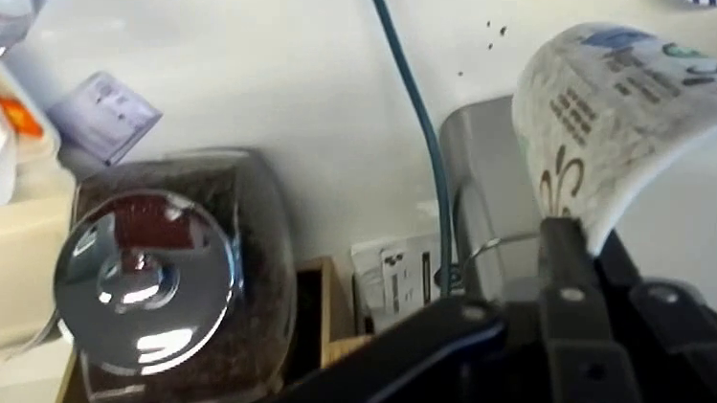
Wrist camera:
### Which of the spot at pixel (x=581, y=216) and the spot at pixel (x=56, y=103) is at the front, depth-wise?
The spot at pixel (x=581, y=216), I think.

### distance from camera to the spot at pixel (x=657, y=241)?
The camera is 0.208 metres from the spot at pixel (x=657, y=241).

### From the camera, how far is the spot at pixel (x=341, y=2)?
Roughly 0.548 metres.

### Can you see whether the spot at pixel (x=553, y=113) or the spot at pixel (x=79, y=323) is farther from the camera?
The spot at pixel (x=79, y=323) is farther.

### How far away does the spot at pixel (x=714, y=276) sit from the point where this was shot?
Estimated at 0.201 metres.

